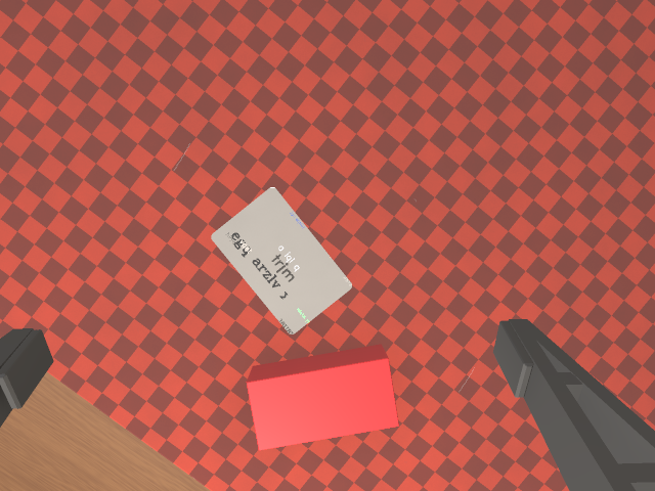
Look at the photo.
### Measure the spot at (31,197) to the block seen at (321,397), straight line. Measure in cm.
22.6 cm.

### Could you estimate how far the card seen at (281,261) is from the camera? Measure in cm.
30.7 cm.

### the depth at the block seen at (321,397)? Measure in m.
0.283 m.

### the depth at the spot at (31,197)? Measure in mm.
300 mm.

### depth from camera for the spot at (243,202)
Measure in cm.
30.4 cm.

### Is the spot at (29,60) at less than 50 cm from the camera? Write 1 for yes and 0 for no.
1

